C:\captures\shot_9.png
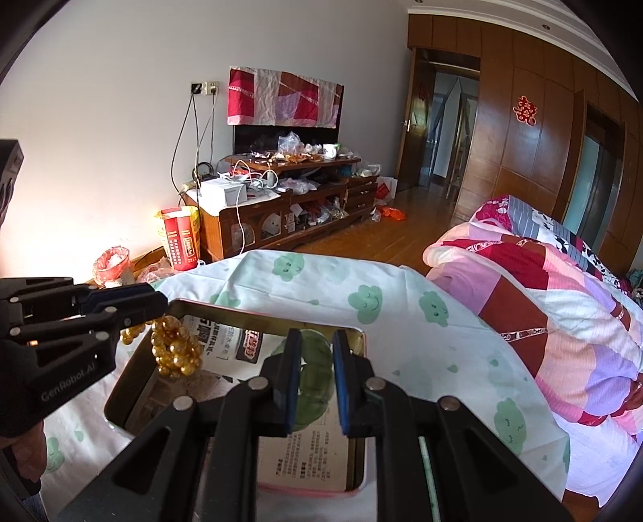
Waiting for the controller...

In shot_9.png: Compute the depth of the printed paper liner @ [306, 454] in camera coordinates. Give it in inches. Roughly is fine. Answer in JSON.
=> {"answer_in": 6}
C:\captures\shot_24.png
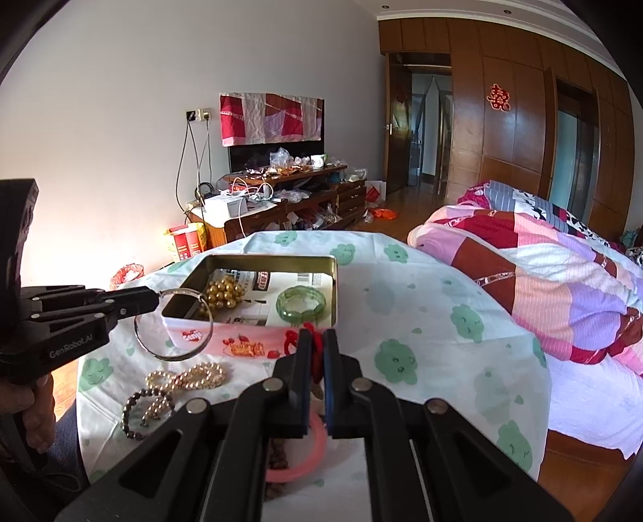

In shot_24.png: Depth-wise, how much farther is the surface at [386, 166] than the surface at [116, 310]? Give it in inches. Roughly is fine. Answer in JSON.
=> {"answer_in": 111}
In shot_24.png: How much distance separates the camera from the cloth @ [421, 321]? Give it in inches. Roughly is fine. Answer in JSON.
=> {"answer_in": 11}
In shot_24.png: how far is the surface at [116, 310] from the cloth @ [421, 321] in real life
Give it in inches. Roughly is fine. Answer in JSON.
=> {"answer_in": 12}
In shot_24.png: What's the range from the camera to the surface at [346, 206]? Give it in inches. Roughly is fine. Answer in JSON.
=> {"answer_in": 79}
